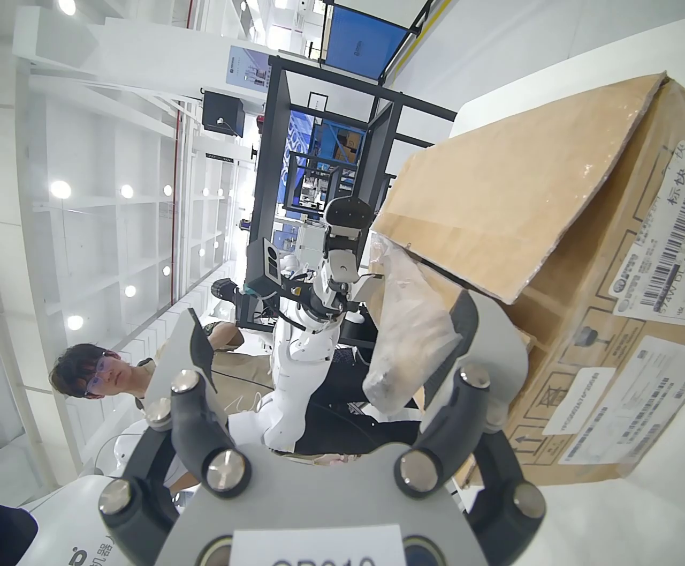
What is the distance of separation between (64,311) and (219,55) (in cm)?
360.1

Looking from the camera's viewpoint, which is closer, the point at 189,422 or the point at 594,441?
the point at 189,422

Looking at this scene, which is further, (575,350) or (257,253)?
(257,253)

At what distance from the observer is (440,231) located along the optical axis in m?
0.210

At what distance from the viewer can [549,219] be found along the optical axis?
0.392ft

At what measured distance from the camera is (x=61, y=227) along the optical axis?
2941 mm

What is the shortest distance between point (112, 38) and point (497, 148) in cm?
414.9

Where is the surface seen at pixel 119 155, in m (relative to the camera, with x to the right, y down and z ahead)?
(-3.025, -1.815, 3.495)

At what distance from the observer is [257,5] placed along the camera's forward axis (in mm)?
3802

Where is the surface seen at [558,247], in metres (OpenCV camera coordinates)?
(0.118, -0.019, 0.128)

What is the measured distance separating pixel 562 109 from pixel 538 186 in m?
0.050

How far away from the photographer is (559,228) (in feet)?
0.367

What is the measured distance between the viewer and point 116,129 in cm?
334.7

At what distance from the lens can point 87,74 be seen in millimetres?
2491

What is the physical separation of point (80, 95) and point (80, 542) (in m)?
4.403

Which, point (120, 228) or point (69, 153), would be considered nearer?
point (69, 153)

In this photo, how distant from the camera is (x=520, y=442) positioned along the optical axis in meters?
0.149
